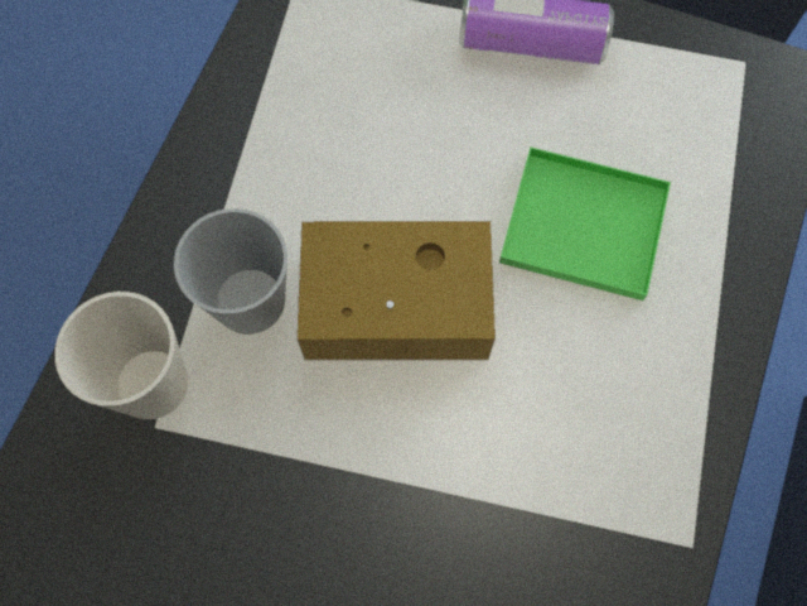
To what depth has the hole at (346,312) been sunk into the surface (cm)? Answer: 0.6 cm
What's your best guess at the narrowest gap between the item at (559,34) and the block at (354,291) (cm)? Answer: 18.8 cm
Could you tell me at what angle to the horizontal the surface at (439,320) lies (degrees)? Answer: 0 deg
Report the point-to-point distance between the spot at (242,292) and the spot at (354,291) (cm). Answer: 11.3 cm
